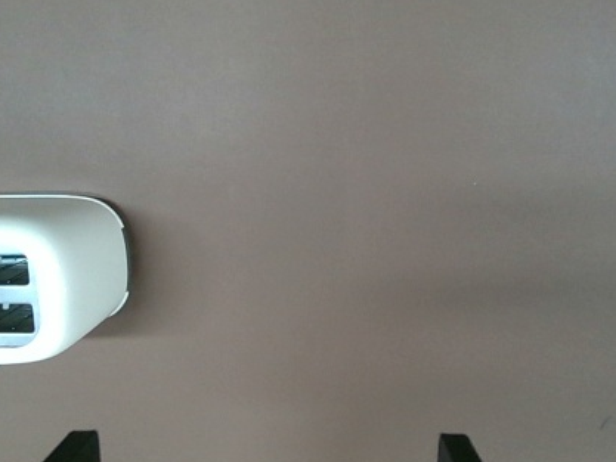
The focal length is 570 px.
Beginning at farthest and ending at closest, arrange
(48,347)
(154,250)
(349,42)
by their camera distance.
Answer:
(154,250) > (349,42) > (48,347)

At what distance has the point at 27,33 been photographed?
1.922 feet

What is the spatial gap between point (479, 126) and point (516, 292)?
0.606 ft

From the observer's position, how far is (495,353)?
0.633 metres

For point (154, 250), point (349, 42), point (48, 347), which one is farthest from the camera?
point (154, 250)

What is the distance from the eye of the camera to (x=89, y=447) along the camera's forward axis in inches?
5.80

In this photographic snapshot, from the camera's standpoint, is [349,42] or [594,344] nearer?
[349,42]

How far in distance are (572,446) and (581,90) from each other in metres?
0.397

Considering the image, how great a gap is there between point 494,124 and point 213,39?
0.299 m

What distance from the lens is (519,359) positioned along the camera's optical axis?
63.4 centimetres

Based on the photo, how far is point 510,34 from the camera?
57.7cm

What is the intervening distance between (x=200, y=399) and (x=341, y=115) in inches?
13.93

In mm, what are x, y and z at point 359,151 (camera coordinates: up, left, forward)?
(83, -54, 599)

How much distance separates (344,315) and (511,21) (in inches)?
13.64

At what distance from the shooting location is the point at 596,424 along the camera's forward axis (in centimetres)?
64.4

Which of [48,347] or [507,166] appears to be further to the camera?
[507,166]

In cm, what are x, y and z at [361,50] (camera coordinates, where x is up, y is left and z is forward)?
(18.1, -5.4, 58.3)

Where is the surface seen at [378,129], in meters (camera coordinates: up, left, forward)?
(0.105, -0.073, 0.595)

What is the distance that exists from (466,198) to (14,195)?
1.571 ft

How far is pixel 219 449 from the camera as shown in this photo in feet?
2.159

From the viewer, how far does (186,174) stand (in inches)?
23.90

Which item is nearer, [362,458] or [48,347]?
[48,347]

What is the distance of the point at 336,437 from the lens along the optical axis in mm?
653
